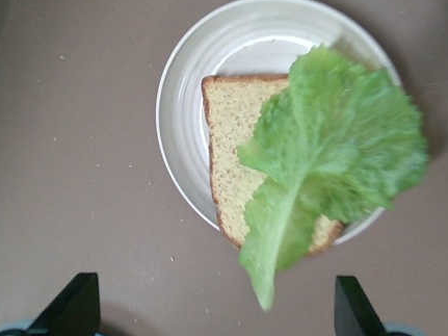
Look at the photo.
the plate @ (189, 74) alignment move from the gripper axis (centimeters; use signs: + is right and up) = (-3.5, +9.2)
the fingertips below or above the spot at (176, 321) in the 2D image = above
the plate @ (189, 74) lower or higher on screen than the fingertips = higher
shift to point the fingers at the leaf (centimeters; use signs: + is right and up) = (+7.1, +4.1)
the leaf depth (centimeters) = 26.5
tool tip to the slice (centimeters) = 16.0
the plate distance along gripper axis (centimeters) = 17.9
